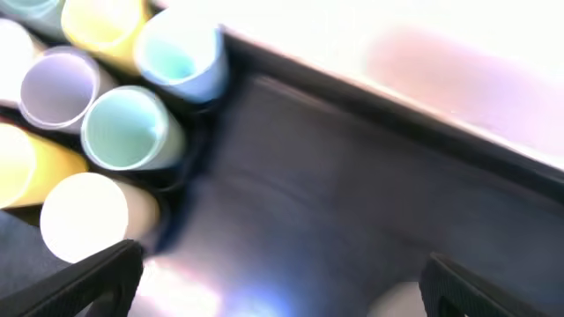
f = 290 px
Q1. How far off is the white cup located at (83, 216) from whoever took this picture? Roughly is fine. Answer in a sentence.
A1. I'd say 25 cm.

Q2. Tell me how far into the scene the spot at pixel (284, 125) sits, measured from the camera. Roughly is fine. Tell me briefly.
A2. Estimated at 34 cm.

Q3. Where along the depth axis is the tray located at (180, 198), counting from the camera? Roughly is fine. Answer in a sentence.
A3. The tray located at (180, 198) sits about 33 cm away.

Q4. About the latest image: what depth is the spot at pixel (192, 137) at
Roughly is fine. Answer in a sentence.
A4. It's 31 cm away.

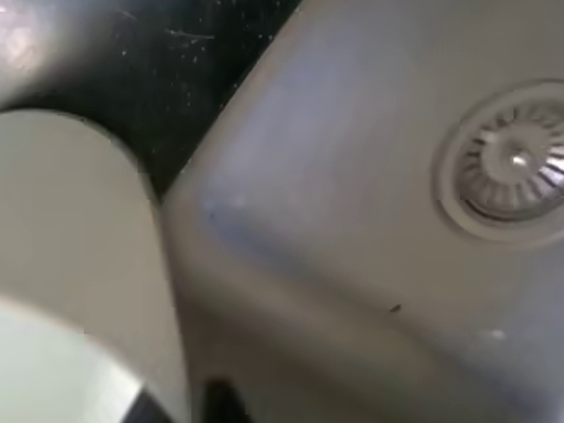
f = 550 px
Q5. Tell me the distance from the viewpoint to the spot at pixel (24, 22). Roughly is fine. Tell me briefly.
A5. Estimated at 12 cm.

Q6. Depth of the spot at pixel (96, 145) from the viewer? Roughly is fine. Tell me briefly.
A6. 13 cm from the camera.

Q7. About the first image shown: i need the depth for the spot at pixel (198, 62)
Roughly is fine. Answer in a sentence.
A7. It's roughly 29 cm from the lens.

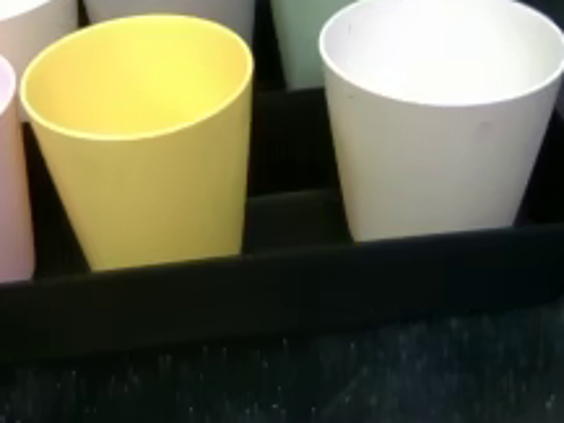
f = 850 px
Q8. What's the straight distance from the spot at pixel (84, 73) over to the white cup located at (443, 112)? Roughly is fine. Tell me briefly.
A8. approx 12 cm

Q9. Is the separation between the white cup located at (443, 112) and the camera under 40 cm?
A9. Yes.

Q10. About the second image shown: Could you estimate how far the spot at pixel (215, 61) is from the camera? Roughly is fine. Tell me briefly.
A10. Somewhere near 13 cm.

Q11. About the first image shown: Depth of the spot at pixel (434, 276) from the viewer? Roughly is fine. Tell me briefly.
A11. Estimated at 9 cm.

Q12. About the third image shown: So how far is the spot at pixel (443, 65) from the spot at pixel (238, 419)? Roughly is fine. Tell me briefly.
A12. Around 14 cm.

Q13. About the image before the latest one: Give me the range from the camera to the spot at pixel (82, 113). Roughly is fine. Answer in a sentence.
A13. The depth is 13 cm.

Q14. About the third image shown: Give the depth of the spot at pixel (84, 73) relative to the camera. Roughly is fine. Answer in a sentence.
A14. It's roughly 28 cm from the lens.

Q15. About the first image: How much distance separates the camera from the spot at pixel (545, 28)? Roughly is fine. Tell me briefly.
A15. 33 cm, roughly.

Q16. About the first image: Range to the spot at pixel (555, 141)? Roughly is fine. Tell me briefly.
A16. Roughly 30 cm.

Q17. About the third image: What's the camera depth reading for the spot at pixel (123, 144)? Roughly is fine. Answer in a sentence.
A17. I'd estimate 23 cm.

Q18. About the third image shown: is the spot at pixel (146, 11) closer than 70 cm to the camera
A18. Yes.

